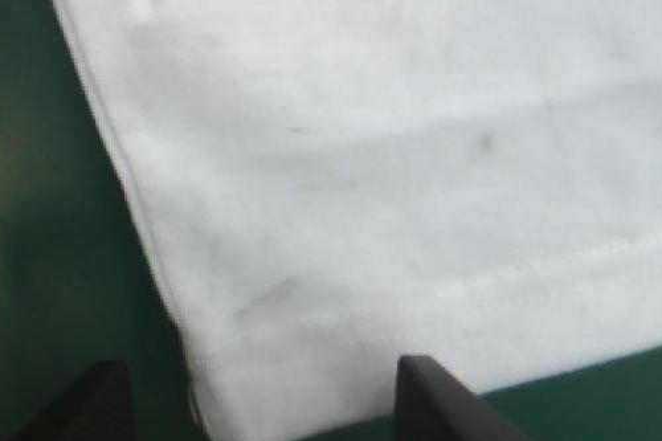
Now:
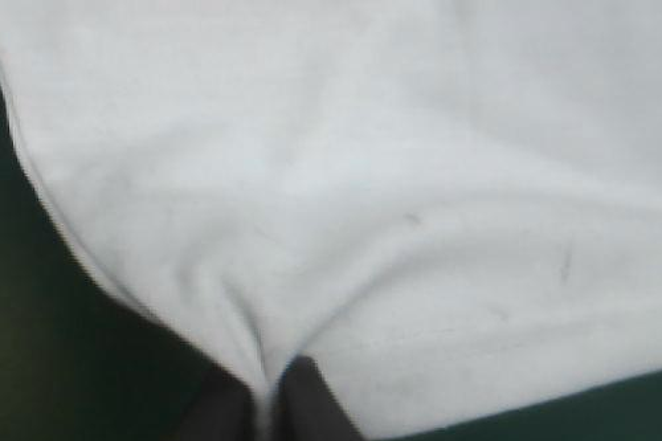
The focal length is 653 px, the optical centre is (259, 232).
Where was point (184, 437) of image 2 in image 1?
on the gripper
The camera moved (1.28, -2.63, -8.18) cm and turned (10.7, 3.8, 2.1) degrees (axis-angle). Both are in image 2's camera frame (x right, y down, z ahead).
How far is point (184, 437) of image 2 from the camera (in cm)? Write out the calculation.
Same point in image 1: it moves with the camera, so can't triangulate
Estimated depth ~ 8.8 cm
